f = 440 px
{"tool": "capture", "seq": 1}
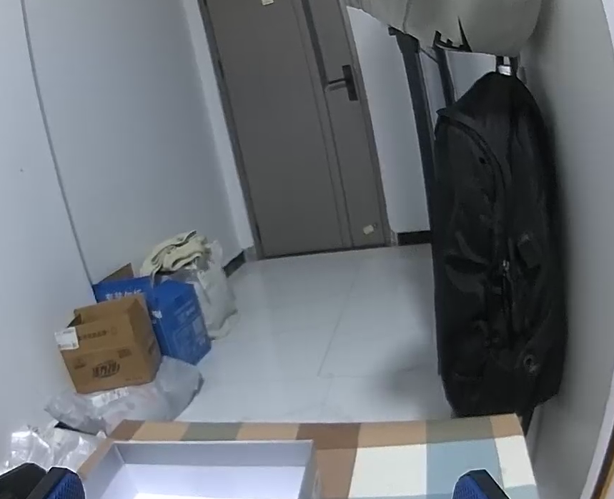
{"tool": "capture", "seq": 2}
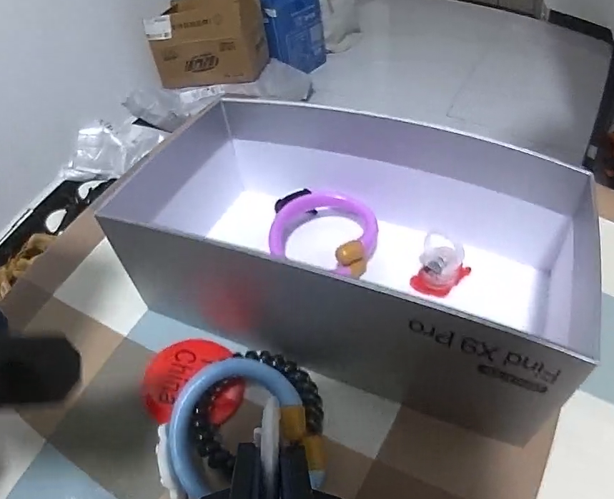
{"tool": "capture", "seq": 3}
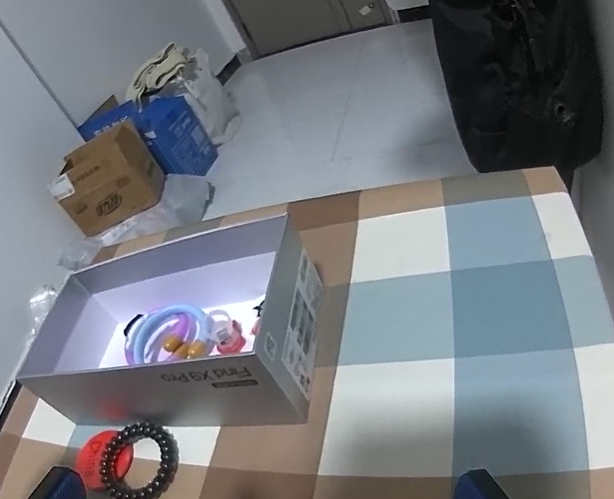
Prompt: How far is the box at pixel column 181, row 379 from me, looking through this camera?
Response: 0.20 m

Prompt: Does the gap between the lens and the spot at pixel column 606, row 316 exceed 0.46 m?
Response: No

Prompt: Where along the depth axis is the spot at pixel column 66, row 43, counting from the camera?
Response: 1.29 m

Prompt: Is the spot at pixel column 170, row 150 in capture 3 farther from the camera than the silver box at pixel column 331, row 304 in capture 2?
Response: Yes

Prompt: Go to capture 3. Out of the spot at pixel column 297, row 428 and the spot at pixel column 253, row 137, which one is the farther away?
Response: The spot at pixel column 253, row 137

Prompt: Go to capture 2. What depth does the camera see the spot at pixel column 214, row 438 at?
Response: 0.15 m

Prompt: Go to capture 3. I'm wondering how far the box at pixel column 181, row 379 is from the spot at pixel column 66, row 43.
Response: 1.58 m

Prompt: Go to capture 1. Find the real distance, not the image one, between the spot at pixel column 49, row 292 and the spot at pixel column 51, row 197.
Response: 0.32 m

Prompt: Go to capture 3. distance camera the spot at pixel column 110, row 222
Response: 1.20 m

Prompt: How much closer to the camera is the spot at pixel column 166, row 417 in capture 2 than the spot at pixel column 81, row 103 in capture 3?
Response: 1.19 m

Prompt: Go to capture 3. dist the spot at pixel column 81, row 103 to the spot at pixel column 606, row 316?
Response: 1.59 m

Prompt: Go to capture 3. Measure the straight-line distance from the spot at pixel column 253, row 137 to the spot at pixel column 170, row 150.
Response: 0.36 m

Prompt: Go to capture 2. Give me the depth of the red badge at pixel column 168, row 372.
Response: 0.17 m

